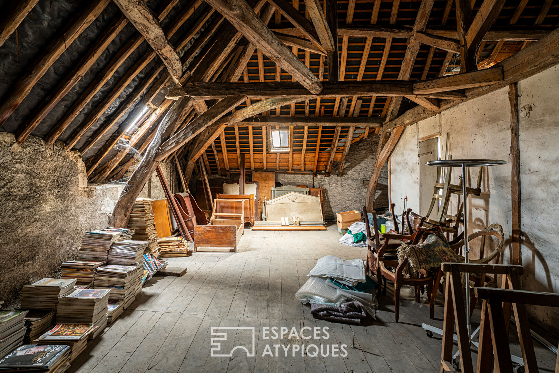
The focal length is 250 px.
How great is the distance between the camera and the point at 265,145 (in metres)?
7.66

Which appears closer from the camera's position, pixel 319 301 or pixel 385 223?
pixel 319 301

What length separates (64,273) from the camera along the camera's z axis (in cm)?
291

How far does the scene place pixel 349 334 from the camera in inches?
97.3

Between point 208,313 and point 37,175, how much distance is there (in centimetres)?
263

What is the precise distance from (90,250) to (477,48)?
563 centimetres

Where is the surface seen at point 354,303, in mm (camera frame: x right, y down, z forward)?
(836, 1298, 2811)

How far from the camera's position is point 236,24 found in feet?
7.81

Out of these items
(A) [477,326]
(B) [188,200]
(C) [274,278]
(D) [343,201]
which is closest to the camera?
(A) [477,326]

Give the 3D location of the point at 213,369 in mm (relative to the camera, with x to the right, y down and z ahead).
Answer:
(-523, 1447, 2008)

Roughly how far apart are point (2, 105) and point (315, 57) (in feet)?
16.0

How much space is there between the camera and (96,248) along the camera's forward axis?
3068 millimetres

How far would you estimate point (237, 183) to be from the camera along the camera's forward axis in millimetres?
8602

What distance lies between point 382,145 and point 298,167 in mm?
2912

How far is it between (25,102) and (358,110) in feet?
20.2

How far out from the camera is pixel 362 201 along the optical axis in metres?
8.58

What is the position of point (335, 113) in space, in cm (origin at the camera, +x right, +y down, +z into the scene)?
(144, -189, 656)

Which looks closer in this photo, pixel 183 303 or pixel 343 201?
pixel 183 303

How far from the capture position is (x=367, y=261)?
367 centimetres

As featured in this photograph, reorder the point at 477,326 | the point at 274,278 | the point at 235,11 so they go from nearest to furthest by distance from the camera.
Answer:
the point at 235,11 → the point at 477,326 → the point at 274,278

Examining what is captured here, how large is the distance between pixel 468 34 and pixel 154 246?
18.9 ft

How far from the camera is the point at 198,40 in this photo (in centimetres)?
372

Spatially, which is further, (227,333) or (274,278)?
(274,278)
